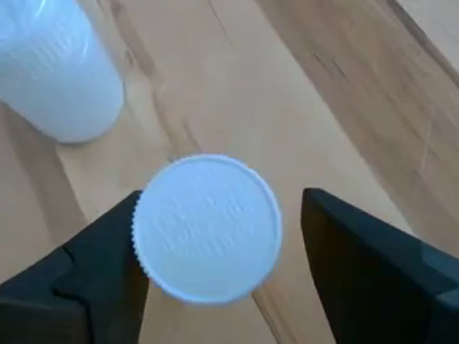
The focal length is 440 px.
<question>For a grab at the centre of this view, which way should the robot correct to get the white bottle at [10, 22], left or right?</question>
<answer>left</answer>
<question>Would nudging the white cap at [205, 220] leftward in the camera's view give it more room from the white bottle at [10, 22]?</question>
<answer>no</answer>
